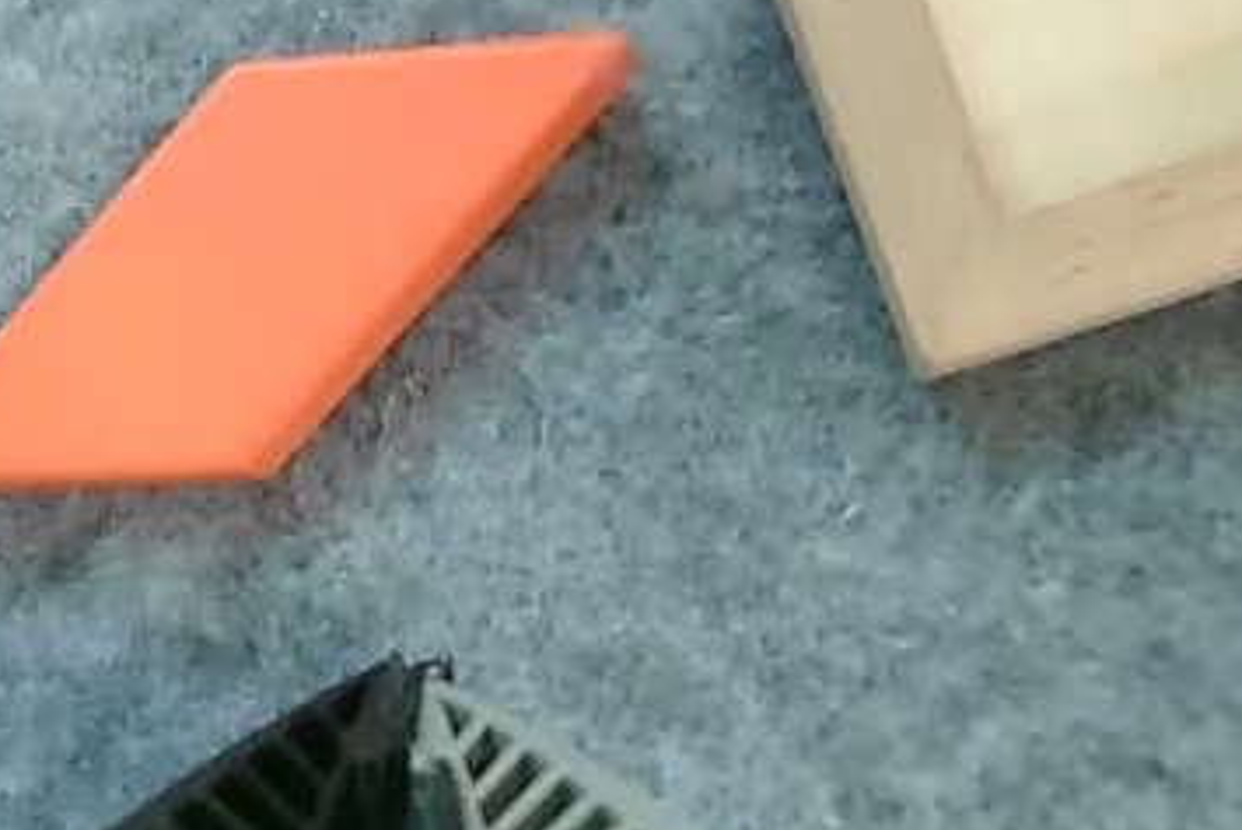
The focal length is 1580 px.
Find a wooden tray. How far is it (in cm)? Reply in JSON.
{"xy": [984, 236], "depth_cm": 12.1}
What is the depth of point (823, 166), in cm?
13.2
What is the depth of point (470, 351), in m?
0.137
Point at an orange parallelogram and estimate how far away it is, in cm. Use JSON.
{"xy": [257, 260], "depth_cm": 13.1}
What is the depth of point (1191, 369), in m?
0.126
